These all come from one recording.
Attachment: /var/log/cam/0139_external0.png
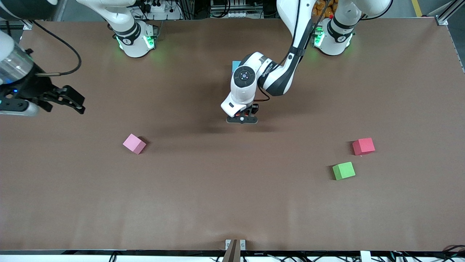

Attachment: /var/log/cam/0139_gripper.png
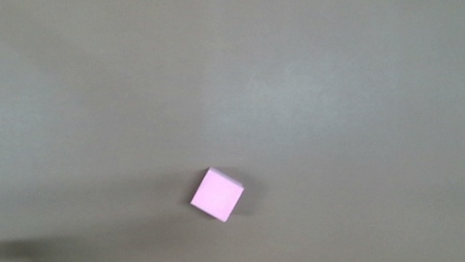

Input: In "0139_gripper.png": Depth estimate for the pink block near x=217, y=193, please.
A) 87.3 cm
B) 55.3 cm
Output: B
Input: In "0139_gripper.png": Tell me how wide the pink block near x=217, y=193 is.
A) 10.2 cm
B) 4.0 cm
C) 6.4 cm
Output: C
